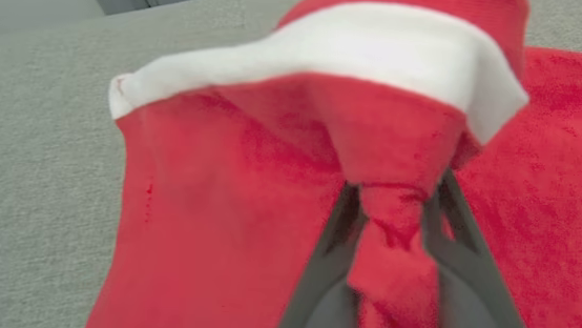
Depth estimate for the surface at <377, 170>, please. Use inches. 3.2 inches.
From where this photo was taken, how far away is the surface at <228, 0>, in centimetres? 37.0 centimetres.
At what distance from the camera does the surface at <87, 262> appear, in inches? 9.8 inches.
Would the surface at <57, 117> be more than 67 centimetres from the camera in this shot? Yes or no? No.
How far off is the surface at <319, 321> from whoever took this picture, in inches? 2.7 inches.
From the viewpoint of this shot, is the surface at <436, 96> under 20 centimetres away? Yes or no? Yes.
